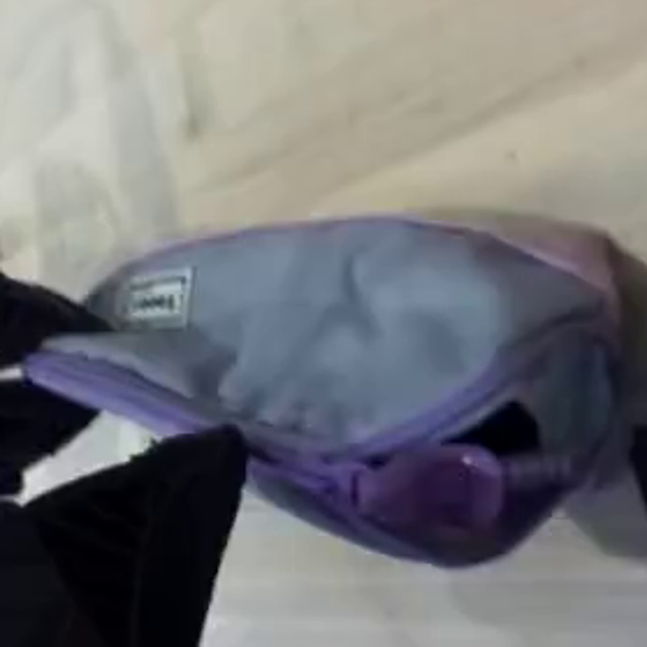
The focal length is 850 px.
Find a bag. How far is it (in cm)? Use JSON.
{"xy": [393, 342], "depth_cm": 21.8}
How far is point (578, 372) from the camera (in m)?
0.21
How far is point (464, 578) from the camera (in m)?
0.29
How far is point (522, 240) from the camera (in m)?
0.23
